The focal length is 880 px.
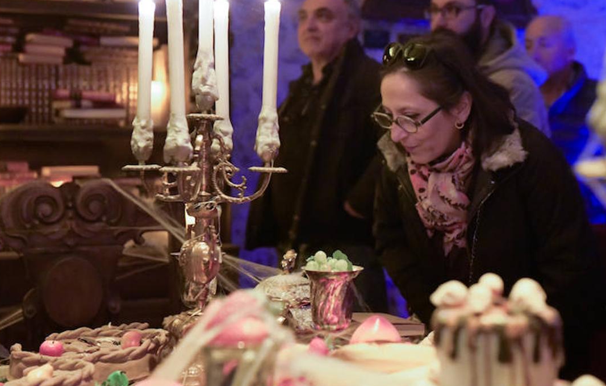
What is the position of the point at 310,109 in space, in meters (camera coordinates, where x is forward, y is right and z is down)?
(3.44, 0.03, -0.33)

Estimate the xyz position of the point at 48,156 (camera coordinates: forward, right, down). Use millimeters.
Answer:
(3851, -1100, -157)

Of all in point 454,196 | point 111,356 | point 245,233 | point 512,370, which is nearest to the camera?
point 512,370

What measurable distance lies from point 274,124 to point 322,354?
421 mm

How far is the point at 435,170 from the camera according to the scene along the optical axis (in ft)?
7.03

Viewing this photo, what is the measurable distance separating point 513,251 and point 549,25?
1.89 m

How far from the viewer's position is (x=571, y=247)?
6.72 ft

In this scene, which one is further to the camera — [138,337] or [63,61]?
[63,61]

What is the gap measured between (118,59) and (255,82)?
62 cm

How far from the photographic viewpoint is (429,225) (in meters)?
2.23

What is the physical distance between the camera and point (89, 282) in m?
2.14

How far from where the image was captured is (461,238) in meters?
2.19

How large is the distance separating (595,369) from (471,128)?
667mm

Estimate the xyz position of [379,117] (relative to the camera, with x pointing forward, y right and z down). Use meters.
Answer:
(2.18, 0.19, -0.19)

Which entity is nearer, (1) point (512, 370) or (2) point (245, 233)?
(1) point (512, 370)

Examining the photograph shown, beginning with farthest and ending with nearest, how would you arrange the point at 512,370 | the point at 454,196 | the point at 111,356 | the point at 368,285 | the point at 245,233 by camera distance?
the point at 245,233, the point at 368,285, the point at 454,196, the point at 111,356, the point at 512,370

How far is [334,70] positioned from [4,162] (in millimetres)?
1441

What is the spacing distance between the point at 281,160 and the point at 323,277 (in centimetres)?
205

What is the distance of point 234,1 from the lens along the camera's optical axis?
13.0ft

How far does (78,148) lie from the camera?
3882 millimetres

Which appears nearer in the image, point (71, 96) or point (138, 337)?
point (138, 337)

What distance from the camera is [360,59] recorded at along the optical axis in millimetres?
3387

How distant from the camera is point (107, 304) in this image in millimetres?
2173
